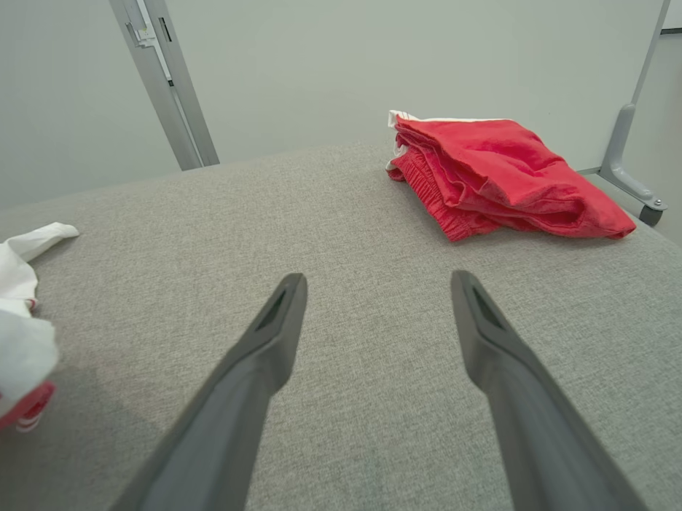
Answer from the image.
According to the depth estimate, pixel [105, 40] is 576 mm from the camera.
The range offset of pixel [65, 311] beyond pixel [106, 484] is 82 mm.
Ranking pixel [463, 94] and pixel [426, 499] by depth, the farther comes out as pixel [463, 94].
